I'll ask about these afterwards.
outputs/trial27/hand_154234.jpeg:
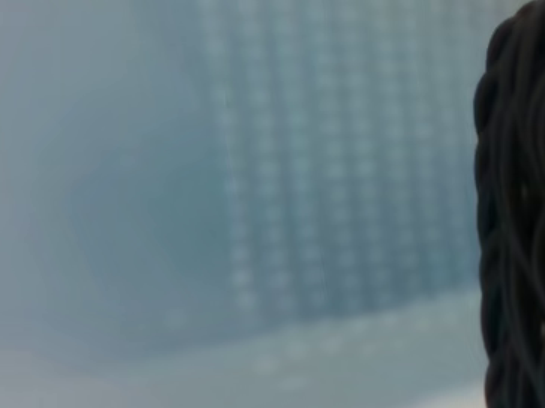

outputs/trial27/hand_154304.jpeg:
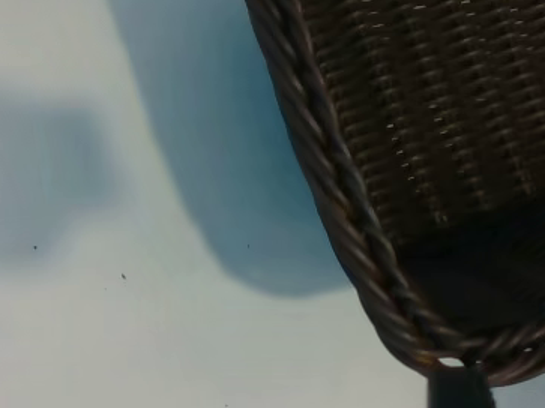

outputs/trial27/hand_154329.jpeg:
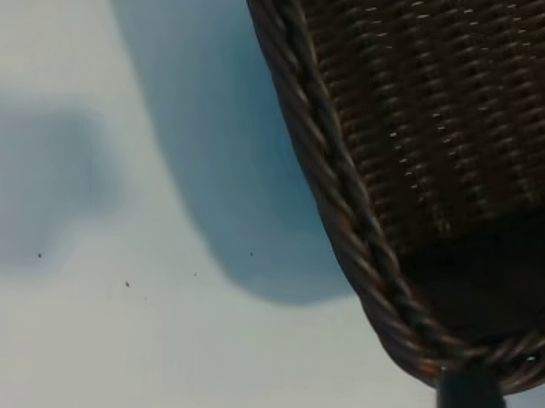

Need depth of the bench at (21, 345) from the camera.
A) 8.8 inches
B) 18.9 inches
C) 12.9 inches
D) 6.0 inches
C) 12.9 inches
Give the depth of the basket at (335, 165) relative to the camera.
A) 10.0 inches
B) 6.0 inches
A) 10.0 inches
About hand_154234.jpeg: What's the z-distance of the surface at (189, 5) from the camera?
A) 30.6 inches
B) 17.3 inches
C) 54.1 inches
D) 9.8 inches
D) 9.8 inches
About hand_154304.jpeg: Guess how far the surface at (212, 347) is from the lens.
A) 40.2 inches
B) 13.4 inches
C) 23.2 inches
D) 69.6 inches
B) 13.4 inches
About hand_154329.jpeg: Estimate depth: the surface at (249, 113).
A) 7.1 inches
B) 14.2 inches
B) 14.2 inches
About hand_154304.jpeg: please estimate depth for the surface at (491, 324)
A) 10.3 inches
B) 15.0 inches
A) 10.3 inches
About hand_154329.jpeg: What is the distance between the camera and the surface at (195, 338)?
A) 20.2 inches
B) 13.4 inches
B) 13.4 inches
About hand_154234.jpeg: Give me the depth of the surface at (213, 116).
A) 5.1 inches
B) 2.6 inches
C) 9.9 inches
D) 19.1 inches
C) 9.9 inches
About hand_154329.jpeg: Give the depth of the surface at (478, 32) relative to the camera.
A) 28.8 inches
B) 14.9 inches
B) 14.9 inches
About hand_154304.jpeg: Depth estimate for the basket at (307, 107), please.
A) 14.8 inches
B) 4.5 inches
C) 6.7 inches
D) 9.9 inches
D) 9.9 inches
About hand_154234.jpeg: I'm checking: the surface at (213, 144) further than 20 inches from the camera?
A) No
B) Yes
A) No
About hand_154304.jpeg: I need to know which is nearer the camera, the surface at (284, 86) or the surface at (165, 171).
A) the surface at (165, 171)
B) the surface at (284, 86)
B) the surface at (284, 86)
